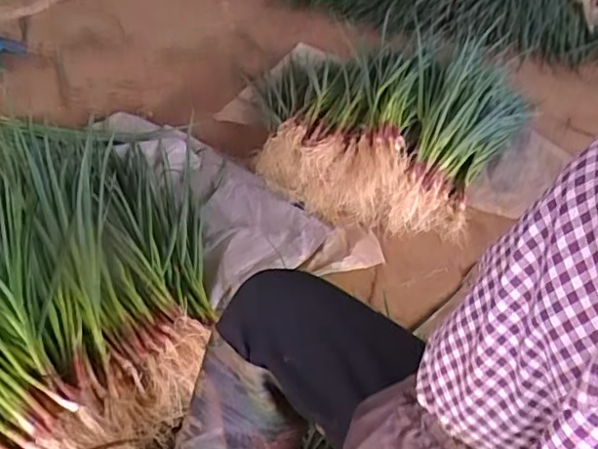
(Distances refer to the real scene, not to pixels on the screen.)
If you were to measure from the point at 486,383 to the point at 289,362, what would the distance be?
0.730 ft

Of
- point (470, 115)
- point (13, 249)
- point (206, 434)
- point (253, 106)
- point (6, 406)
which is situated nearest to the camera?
point (206, 434)

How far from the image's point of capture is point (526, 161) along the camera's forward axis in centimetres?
136.4

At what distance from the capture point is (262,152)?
1256mm

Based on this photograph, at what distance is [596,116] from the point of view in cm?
162.8

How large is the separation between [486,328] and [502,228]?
3.108 ft

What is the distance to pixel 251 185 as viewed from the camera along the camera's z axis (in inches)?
48.40

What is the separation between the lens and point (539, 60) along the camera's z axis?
174.0 centimetres

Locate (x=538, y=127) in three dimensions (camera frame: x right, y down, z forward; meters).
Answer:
(0.613, -0.249, 1.471)

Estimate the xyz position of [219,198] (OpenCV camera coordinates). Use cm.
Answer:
(-16.5, -5.4, 119.8)

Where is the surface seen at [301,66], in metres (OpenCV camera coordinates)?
(0.008, -0.421, 1.534)

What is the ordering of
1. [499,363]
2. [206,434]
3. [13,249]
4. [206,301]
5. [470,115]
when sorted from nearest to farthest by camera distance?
1. [499,363]
2. [206,434]
3. [13,249]
4. [206,301]
5. [470,115]

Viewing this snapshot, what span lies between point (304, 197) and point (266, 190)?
0.091 m

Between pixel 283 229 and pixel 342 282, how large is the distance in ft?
0.521

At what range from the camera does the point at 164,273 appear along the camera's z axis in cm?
90.7

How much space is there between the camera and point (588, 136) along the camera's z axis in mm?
1558

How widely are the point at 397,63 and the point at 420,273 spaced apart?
1.687ft

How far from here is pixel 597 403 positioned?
0.745ft

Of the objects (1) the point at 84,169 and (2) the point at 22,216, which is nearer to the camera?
(2) the point at 22,216

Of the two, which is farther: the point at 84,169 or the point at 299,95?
the point at 299,95

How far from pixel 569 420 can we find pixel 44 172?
100.1 cm

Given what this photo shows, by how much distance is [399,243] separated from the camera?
115.4 cm

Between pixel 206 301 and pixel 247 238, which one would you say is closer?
pixel 206 301
